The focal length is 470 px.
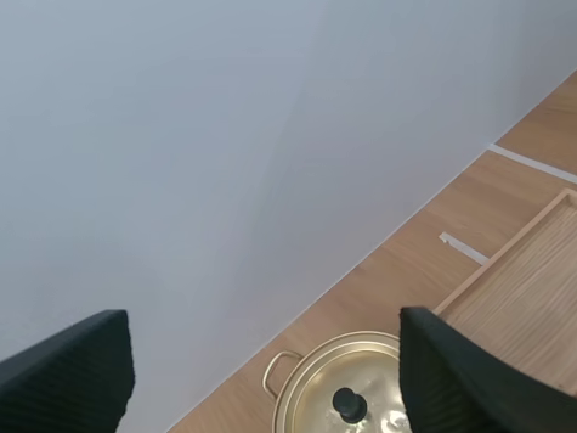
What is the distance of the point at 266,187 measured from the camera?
0.527 m

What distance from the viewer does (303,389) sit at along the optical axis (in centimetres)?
48.9

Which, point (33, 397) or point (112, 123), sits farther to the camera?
point (112, 123)

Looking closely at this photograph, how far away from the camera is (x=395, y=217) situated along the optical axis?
65.6 cm

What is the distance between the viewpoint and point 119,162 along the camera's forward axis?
17.11 inches

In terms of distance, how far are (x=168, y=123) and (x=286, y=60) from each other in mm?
133

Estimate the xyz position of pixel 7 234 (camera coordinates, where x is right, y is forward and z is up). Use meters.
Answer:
(-0.240, 0.415, -0.015)

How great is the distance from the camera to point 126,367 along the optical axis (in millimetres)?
119

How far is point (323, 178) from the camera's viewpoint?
56.1cm

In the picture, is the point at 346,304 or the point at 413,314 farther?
the point at 346,304

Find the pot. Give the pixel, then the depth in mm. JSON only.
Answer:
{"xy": [348, 428], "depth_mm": 431}

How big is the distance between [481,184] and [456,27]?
8.57 inches

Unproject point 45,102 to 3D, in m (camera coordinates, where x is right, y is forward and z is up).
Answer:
(-0.193, 0.383, 0.091)

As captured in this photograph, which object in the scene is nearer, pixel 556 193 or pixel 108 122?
pixel 108 122

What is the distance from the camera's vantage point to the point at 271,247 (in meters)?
0.568

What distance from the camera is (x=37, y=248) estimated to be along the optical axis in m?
0.432

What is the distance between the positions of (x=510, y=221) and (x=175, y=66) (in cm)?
44.1

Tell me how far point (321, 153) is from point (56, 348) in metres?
0.468
